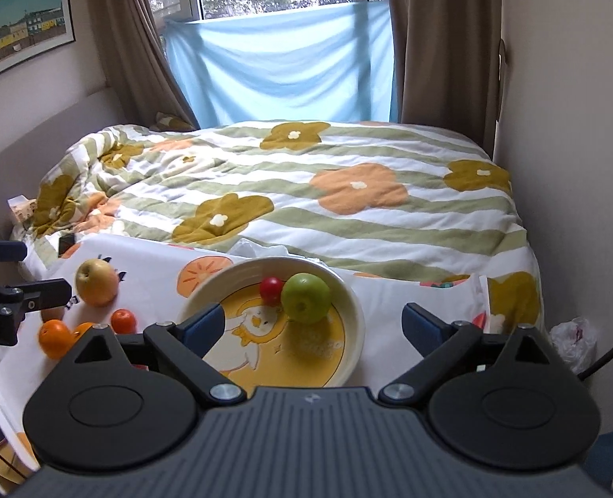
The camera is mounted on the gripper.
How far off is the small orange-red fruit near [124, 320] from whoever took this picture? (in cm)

31.5

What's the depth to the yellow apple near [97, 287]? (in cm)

34.3

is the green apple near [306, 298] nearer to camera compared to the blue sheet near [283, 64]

Yes

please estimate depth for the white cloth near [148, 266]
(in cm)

42.2

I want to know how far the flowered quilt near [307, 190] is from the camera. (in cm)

85.2

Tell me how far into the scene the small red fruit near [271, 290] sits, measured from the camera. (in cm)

33.3

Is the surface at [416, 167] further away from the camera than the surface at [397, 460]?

Yes

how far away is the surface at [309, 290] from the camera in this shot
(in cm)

29.4

